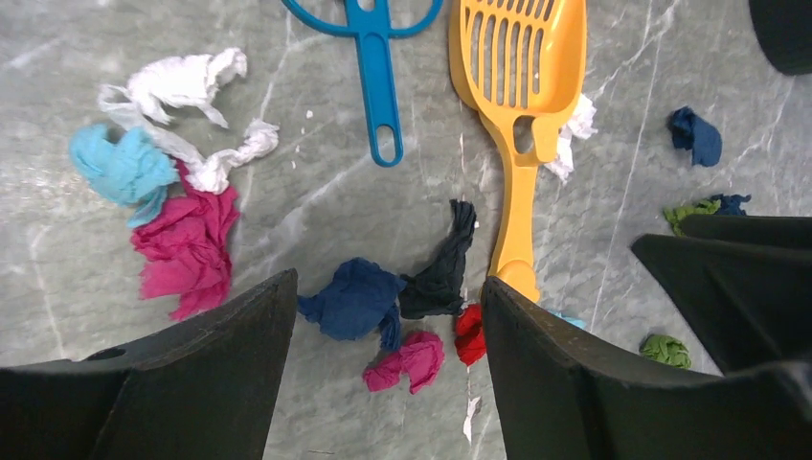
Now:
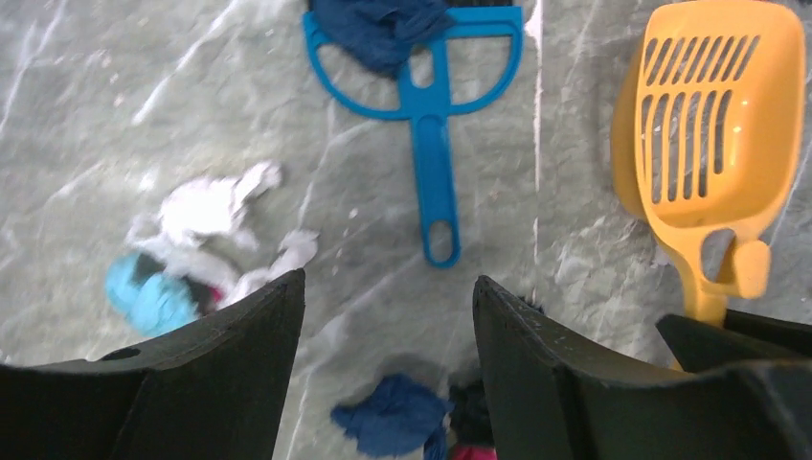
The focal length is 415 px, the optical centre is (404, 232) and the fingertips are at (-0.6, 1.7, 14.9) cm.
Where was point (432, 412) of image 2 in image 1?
[387, 291]
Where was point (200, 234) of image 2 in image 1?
[172, 106]
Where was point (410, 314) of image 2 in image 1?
[361, 210]
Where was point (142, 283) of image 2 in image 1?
[117, 139]
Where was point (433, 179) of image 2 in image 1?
[378, 88]
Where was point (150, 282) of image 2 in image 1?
[128, 136]
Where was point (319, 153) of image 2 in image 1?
[278, 57]
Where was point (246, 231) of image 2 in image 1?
[216, 110]
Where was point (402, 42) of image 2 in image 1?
out of view
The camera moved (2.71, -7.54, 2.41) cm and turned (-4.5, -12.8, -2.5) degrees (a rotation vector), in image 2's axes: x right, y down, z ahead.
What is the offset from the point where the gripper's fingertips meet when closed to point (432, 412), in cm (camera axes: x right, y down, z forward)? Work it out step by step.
In image 1: (387, 291)
Lens distortion: small
Without the rotation = (387, 291) rotated by (4.5, 12.8, 2.5) degrees = (478, 260)
Parallax in y = 260 - 412 = -152 px
Pixels from centre = 260 - 232 = 28 px
Depth = (focal length · move down - pixels from centre · move ahead) / parallax = (415 · (-7.54) - 28 · 2.41) / (-152) = (-3129.1 - 67.48) / (-152) = -3196.58 / (-152) = 21.0 cm
Right of the camera = (x - centre x) · depth / focal length = (432 - 404) · 21.0 / 415 = 1.4 cm
Down from the camera = (y - centre y) · depth / focal length = (412 - 232) · 21.0 / 415 = 9.1 cm
From the fingertips = (right, down, depth) - fingertips = (1.4, 9.1, 21.0) - (-0.6, 1.7, 14.9) = (2.0, 7.4, 6.1) cm
Would the fingertips close on that exact spot? no
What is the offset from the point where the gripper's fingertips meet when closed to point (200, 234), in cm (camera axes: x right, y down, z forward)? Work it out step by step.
In image 1: (172, 106)
Lens distortion: small
Without the rotation = (172, 106) rotated by (4.5, 12.8, 2.5) degrees = (283, 75)
Parallax in y = 75 - 234 = -159 px
Pixels from centre = 75 - 232 = -157 px
Depth = (focal length · move down - pixels from centre · move ahead) / parallax = (415 · (-7.54) - (-157) · 2.41) / (-159) = (-3129.1 - (-378.37)) / (-159) = -2750.73 / (-159) = 17.3 cm
Right of the camera = (x - centre x) · depth / focal length = (200 - 404) · 17.3 / 415 = -8.5 cm
Down from the camera = (y - centre y) · depth / focal length = (234 - 232) · 17.3 / 415 = 0.1 cm
From the fingertips = (right, down, depth) - fingertips = (-8.5, 0.1, 17.3) - (-0.6, 1.7, 14.9) = (-7.9, -1.6, 2.4) cm
Would the fingertips close on that exact spot? no
